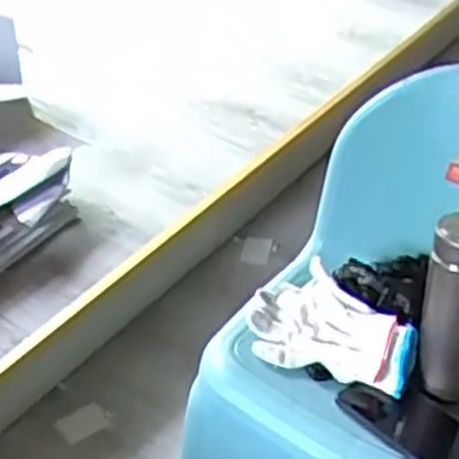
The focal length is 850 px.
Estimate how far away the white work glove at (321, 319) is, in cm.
90.5
